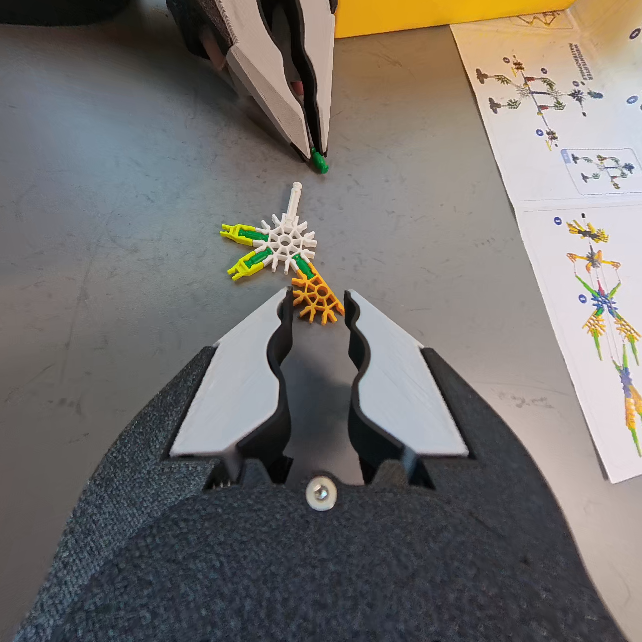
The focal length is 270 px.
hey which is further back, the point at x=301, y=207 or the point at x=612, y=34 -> The point at x=612, y=34 is the more distant one.
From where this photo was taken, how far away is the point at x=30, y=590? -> Approximately 4.4 in.
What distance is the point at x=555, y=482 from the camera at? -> It's about 6.2 in away.
